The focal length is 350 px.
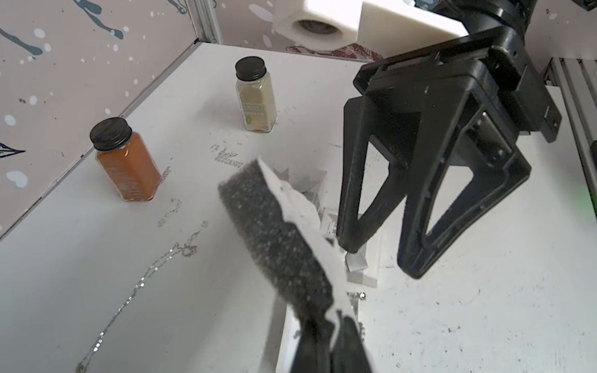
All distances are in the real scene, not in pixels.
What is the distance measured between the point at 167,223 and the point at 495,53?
1.408 ft

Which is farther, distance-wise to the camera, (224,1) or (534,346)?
(224,1)

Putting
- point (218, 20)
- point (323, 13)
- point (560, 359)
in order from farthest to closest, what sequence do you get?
point (218, 20) > point (560, 359) > point (323, 13)

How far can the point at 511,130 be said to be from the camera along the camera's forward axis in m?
0.156

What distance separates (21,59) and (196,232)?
0.333m

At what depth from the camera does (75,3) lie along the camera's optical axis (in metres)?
0.541

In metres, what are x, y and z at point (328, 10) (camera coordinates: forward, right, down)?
(0.128, 0.012, -0.064)

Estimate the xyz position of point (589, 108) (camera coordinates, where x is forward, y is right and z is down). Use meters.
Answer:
(0.508, 0.459, -0.114)

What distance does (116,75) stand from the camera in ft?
2.087

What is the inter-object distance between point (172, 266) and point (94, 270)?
9.1 cm

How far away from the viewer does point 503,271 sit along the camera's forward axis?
382 millimetres

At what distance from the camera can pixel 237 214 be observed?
3.90 inches

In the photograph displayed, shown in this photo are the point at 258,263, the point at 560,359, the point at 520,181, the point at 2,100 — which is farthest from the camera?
the point at 2,100

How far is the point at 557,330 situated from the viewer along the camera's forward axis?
342mm

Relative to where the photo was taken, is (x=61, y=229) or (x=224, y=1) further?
(x=224, y=1)

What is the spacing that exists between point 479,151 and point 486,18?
0.071 metres

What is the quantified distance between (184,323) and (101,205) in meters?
0.214

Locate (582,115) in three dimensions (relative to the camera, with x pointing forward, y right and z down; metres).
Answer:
(0.502, 0.441, -0.101)

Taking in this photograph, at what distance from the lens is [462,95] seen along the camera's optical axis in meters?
0.140

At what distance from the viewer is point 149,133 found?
1.936 ft

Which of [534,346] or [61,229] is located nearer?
[534,346]

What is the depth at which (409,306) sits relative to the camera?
0.375 meters

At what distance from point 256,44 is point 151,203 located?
1.513 ft
